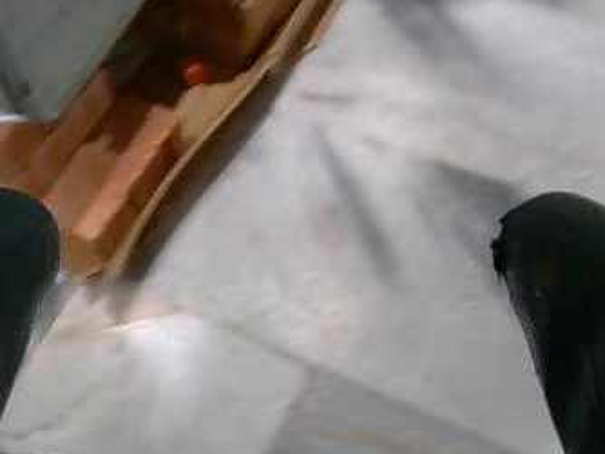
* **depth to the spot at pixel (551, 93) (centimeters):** 104.0
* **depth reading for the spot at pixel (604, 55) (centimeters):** 107.3
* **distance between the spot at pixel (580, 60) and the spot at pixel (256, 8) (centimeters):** 46.6
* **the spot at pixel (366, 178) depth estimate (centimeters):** 97.7
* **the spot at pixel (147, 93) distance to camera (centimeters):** 103.5
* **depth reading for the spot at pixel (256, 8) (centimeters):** 98.7
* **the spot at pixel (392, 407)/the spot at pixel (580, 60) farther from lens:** spot at pixel (580, 60)
